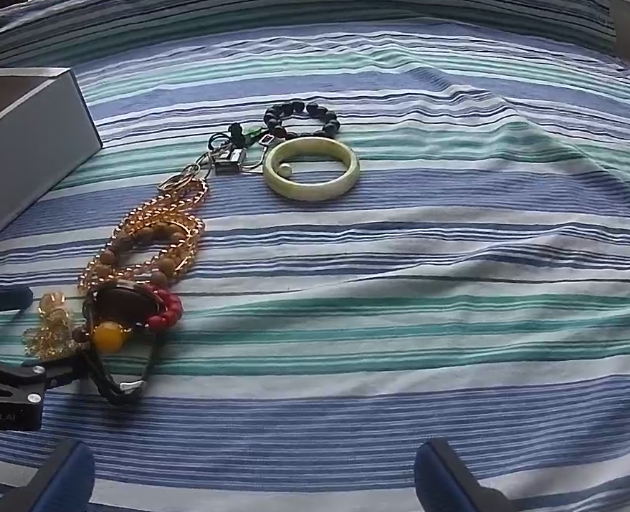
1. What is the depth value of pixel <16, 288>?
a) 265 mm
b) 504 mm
a
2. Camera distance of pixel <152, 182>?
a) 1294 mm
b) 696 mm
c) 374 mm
c
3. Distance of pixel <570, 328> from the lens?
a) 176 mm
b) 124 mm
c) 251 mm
c
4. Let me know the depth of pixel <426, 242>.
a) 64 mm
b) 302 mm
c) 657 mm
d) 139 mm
b
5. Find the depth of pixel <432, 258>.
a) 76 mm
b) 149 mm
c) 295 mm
c
